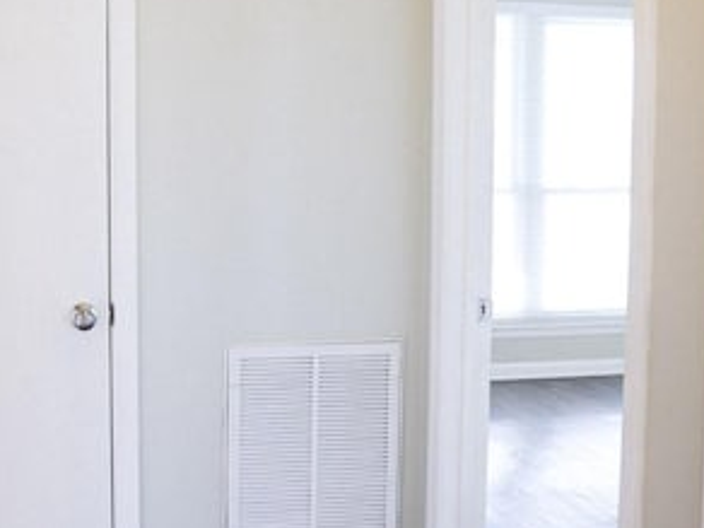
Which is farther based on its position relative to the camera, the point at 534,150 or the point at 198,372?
the point at 534,150

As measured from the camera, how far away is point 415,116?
2.45m

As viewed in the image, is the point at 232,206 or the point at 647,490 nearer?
the point at 647,490

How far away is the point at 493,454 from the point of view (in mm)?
4388

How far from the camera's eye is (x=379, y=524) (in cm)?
257

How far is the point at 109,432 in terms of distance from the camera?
2.29m

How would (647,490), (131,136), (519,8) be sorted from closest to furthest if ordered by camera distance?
(647,490), (131,136), (519,8)

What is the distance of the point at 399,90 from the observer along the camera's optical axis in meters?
2.43

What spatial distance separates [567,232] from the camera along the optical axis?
5.78 metres

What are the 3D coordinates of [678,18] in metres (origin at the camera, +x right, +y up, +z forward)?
(0.53, 0.40, 1.54)

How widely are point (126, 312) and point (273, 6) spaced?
87 centimetres

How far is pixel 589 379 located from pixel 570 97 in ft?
5.60

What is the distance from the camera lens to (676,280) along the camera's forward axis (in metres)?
1.59

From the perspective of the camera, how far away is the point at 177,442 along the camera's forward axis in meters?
2.37

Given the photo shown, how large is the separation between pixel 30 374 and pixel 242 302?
0.57 meters

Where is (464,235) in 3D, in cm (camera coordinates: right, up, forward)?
(28, 8, 239)

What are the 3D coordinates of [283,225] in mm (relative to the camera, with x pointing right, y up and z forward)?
(-183, 102, 2386)

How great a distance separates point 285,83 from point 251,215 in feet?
1.17

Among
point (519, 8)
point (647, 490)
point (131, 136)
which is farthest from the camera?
point (519, 8)

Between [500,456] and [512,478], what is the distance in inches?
10.2

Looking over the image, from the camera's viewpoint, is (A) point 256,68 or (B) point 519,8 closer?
(A) point 256,68

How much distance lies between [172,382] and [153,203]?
1.53ft

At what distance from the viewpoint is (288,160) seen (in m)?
2.37
